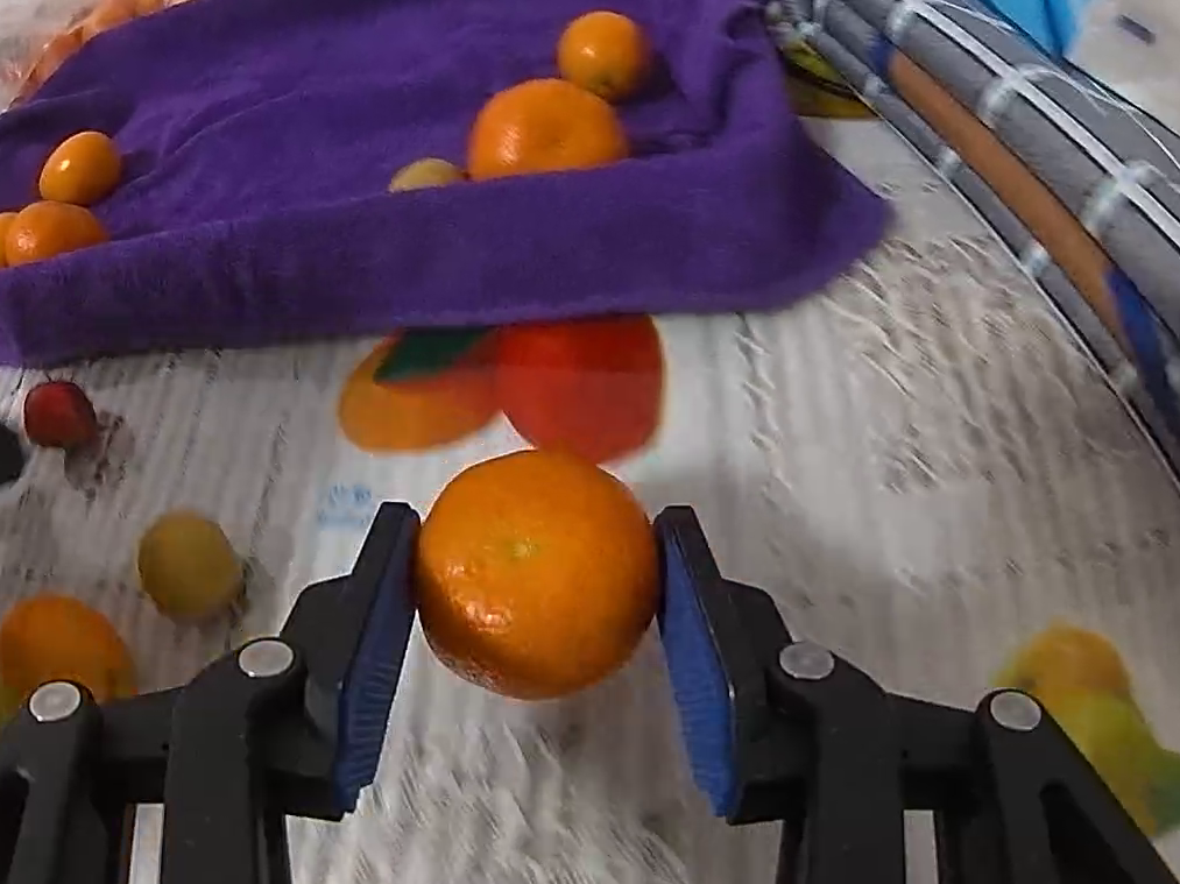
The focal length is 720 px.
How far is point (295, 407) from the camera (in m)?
0.186
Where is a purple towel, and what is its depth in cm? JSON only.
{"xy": [266, 110], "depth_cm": 27.3}
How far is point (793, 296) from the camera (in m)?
0.174
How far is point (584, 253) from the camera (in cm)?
17.3
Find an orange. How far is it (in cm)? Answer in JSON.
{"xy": [537, 557], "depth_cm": 10.0}
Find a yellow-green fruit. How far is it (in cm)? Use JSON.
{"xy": [188, 561], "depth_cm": 14.1}
